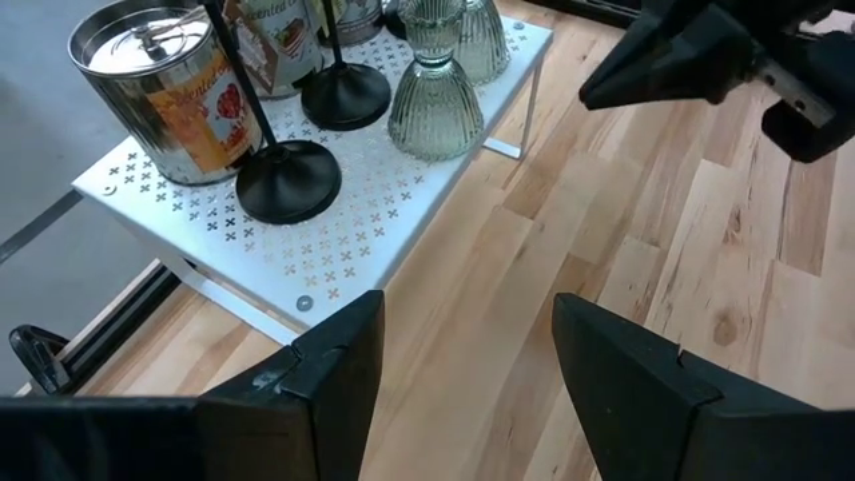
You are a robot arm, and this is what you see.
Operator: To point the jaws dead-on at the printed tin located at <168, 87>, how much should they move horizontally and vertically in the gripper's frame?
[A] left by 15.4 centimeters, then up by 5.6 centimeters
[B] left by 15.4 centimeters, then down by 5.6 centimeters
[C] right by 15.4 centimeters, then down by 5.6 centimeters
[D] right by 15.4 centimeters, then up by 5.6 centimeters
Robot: A
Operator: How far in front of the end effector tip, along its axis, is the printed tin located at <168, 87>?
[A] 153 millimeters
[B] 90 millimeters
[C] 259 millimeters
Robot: A
